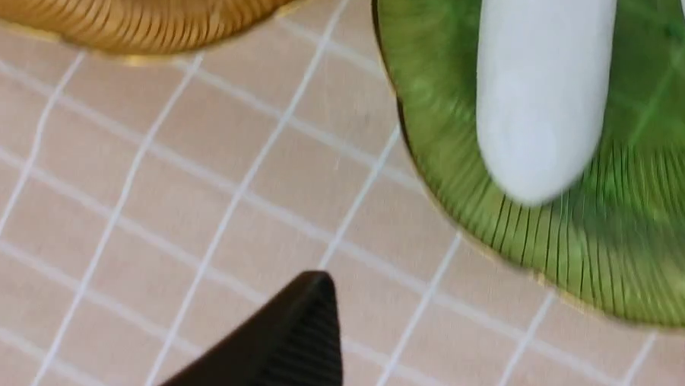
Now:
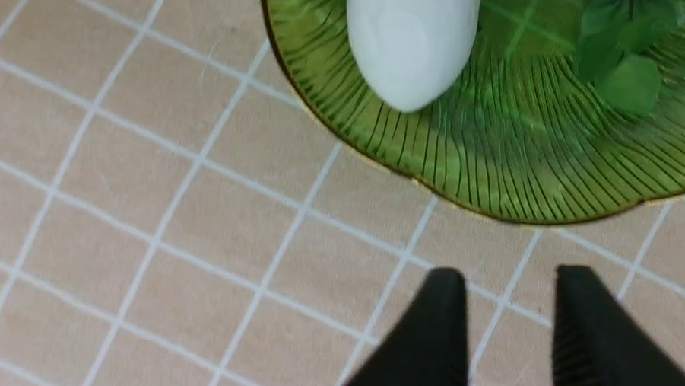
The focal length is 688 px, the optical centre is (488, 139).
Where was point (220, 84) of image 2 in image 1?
[354, 170]
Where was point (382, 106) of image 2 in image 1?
[505, 197]
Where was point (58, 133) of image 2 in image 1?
[209, 214]
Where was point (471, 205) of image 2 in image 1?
[594, 299]
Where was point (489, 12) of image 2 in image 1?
[613, 103]
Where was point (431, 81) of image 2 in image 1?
[556, 178]
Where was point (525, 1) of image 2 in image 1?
[650, 89]
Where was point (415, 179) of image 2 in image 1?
[539, 272]
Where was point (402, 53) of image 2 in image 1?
[530, 156]
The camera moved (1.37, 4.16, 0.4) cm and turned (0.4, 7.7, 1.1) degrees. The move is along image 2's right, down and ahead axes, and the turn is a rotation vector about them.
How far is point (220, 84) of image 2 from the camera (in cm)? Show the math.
In image 1: (354, 170)
Lens distortion: small
Corrected for the turn = (354, 170) rotated by (-0.4, -7.7, -1.1) degrees = (255, 180)
Shift in y = 180 - 84 = 96 px
Pixels from centre = 180 - 139 = 41 px
Depth = (focal length * move down - pixels from centre * move ahead) / shift = (688 * 4.16 - 41 * 0.4) / 96 = (2862.08 - 16.4) / 96 = 2845.68 / 96 = 29.6 cm
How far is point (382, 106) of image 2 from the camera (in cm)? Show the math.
In image 1: (505, 197)
Lens distortion: small
Corrected for the turn = (505, 197) rotated by (-0.4, -7.7, -1.1) degrees = (413, 203)
Shift in y = 203 - 106 = 97 px
Pixels from centre = 203 - 139 = 64 px
Depth = (focal length * move down - pixels from centre * move ahead) / shift = (688 * 4.16 - 64 * 0.4) / 97 = (2862.08 - 25.6) / 97 = 2836.48 / 97 = 29.2 cm
